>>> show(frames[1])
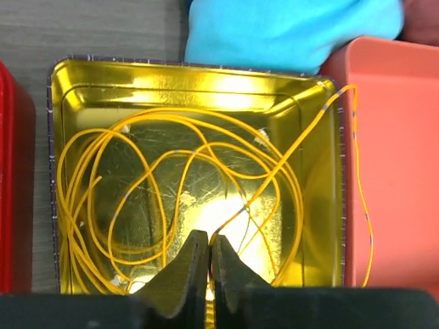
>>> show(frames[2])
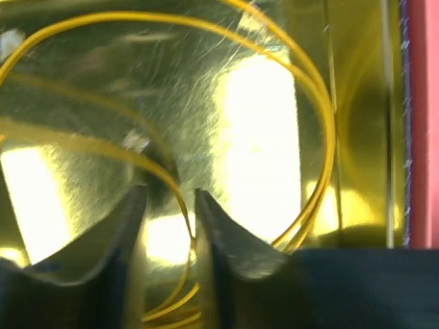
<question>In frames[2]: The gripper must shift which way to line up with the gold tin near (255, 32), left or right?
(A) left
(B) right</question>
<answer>B</answer>
